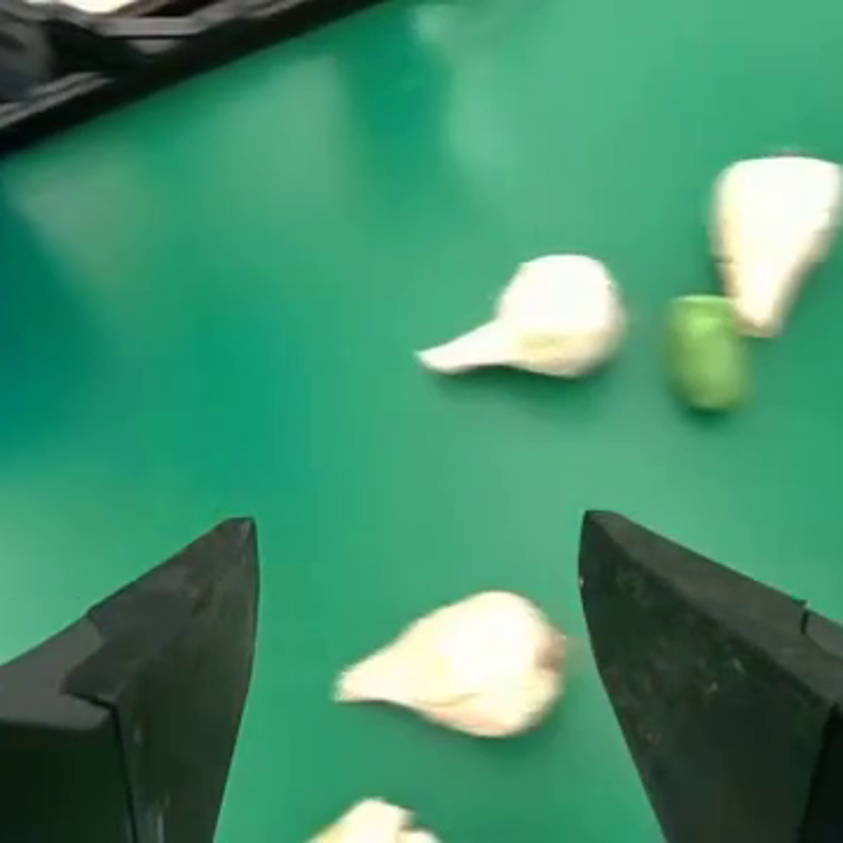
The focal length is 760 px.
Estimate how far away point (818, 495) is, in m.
0.240
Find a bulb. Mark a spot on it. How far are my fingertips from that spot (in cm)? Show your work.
Where the fingertips would meet: at (415, 548), depth ≈ 10.9 cm
Bulb: at (471, 663), depth ≈ 21.4 cm
Ahead = object depth − fingertip depth = 21.4 − 10.9 = 10.5 cm
Right of the fingertips ≈ 2.6 cm
Down from the fingertips ≈ 5.1 cm
Straight-line distance = √(ahead² + right² + down²) = √(10.5² + 2.6² + 5.1²) = 12.0 cm
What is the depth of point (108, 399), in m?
0.345
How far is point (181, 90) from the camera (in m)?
0.439
